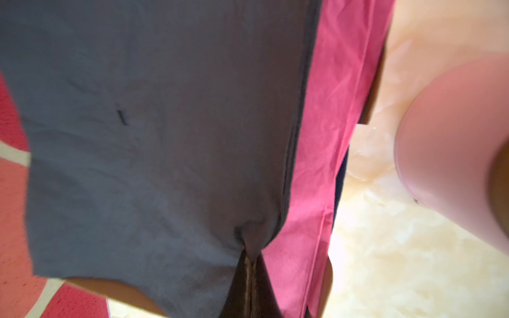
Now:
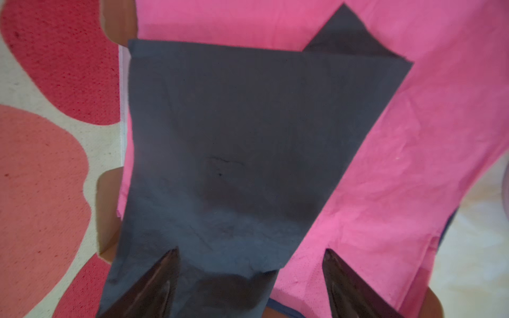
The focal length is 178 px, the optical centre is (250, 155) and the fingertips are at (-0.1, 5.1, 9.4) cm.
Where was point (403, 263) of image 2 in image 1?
[308, 239]
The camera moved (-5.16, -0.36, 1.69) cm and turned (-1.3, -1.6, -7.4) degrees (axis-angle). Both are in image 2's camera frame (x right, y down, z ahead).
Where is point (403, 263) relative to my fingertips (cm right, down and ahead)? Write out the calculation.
In image 1: (308, 239)
Lens distortion: small
Without the rotation = (308, 239) rotated by (1.3, 1.6, 7.4) degrees = (302, 242)
Parallax in x = 302 − 403 = -101 px
Pixels from centre = 302 − 250 = 52 px
Depth = (focal length × move right − pixels from centre × move ahead) / parallax = (178 × (-5.16) − 52 × 1.69) / (-101) = (-918.48 − 87.88) / (-101) = -1006.36 / (-101) = 10.0 cm
Right of the camera ≈ 8.6 cm
Down from the camera ≈ 5.7 cm
Offset = (right, down, depth) − fingertips = (8.6, 5.7, 10.0) − (-0.1, 5.1, 9.4) = (8.7, 0.6, 0.6) cm
Between the fingers? no
